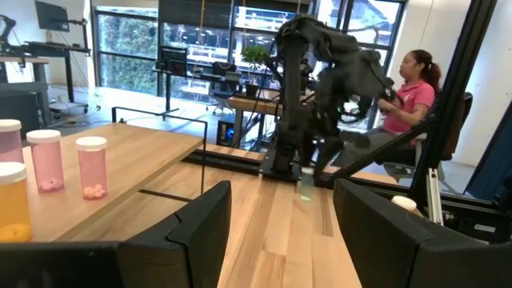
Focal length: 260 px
1. If both were the same real size, which would look bigger in the photo: the pink medicine bottle at column 11, row 152 or the white cap at column 13, row 169?
(1) the white cap
(2) the pink medicine bottle
(1)
2. With the least rotation, the arm should get the white cap at column 13, row 169 off the edge of the image. Should the camera yaw left or right?
(1) right
(2) left
(1)
3. If a radar at the camera scanned the scene, which of the white cap at column 13, row 169 or the pink medicine bottle at column 11, row 152 would give the shorter echo delay?
(1) the pink medicine bottle
(2) the white cap
(2)
4. If a right-to-left scan line sweeps across the photo, does it pass the gripper before or after the white cap at column 13, row 169?
(1) before
(2) after
(1)
